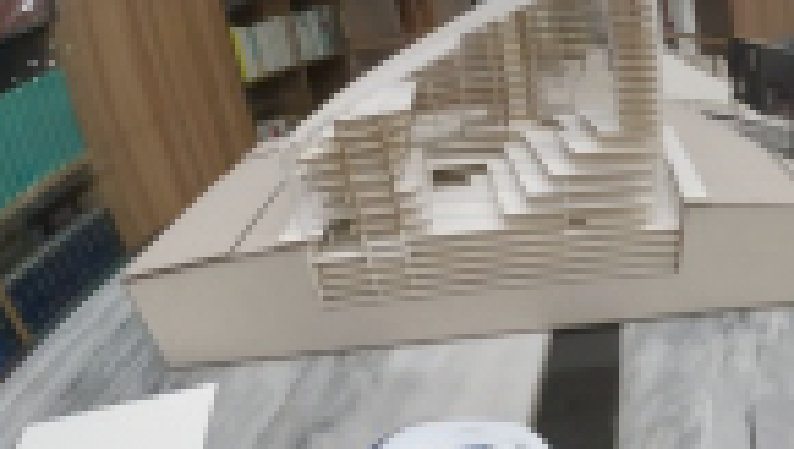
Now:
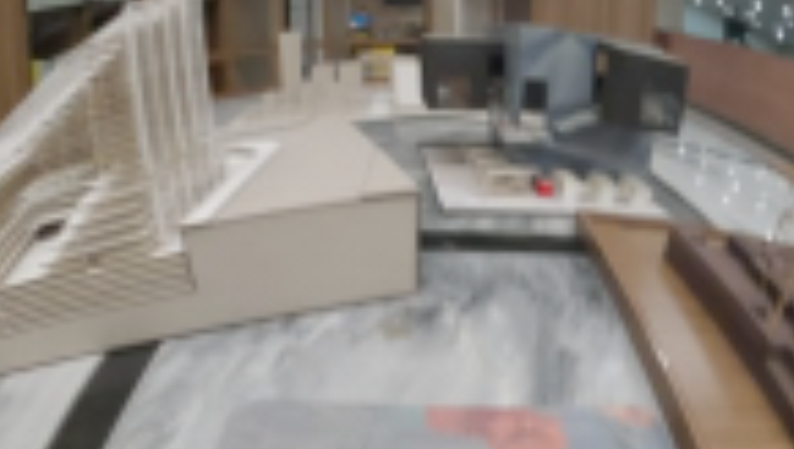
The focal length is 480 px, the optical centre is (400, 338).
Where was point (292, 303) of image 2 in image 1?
[749, 298]
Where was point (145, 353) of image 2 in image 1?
[605, 335]
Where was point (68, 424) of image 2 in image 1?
[540, 416]
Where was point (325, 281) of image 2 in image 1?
[777, 279]
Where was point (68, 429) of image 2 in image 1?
[548, 426]
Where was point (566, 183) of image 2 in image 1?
out of view
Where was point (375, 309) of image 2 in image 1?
out of view
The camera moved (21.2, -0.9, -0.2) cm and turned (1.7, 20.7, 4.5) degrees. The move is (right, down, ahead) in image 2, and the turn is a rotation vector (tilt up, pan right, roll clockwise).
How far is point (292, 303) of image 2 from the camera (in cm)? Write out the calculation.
Match in image 1: (749, 298)
Lens distortion: too large to triangulate
Estimated depth ~ 34.9 cm
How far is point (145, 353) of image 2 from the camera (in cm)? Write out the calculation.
Match in image 1: (605, 335)
Lens distortion: too large to triangulate
Estimated depth ~ 32.4 cm
